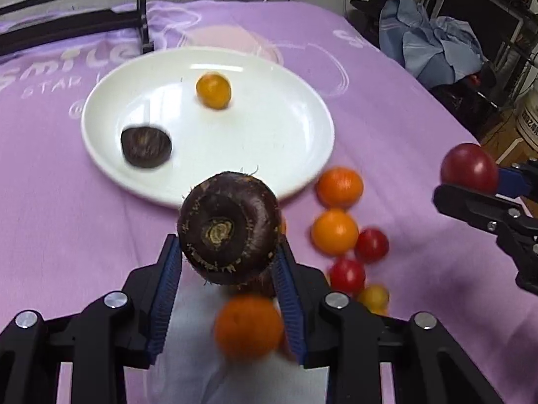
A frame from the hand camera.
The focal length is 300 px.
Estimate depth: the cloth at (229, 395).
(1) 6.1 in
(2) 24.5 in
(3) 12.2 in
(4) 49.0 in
(1) 6.1 in
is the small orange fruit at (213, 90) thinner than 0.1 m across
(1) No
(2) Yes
(2) Yes
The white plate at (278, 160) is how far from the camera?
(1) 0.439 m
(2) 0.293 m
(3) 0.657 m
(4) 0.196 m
(2) 0.293 m
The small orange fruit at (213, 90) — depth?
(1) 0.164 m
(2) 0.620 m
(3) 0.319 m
(3) 0.319 m
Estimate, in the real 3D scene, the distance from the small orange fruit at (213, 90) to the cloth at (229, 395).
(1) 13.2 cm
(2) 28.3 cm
(2) 28.3 cm
